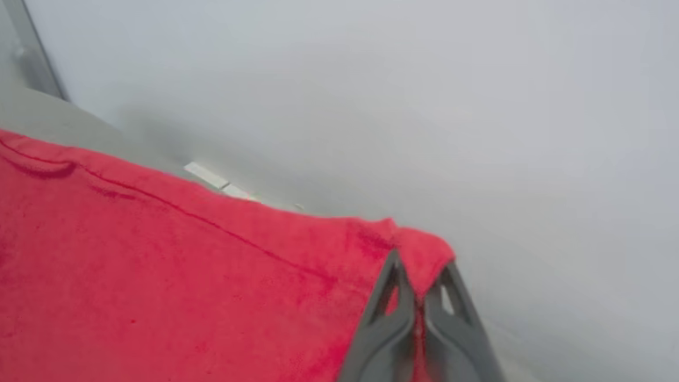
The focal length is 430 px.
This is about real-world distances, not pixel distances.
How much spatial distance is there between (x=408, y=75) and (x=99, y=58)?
0.66 metres

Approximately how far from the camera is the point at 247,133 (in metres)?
0.70

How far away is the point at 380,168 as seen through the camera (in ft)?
1.84

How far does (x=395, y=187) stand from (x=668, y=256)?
32.1cm

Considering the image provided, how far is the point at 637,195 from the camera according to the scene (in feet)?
1.21

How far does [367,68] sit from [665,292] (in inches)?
15.89

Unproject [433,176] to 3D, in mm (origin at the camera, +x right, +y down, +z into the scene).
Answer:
(112, -18, 511)

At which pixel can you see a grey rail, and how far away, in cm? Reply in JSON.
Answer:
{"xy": [17, 20], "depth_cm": 96.1}

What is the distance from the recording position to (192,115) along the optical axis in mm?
776

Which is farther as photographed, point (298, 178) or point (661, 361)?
point (298, 178)

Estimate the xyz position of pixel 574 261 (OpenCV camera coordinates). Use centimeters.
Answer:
(26.1, 7.7, 44.2)

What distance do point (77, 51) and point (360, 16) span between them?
0.69m

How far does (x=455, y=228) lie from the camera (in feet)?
1.73

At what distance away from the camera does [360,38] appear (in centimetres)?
48.5

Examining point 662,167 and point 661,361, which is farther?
point 661,361

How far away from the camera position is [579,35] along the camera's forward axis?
344 millimetres

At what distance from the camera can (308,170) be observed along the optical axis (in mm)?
654

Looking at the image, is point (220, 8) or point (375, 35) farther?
point (220, 8)
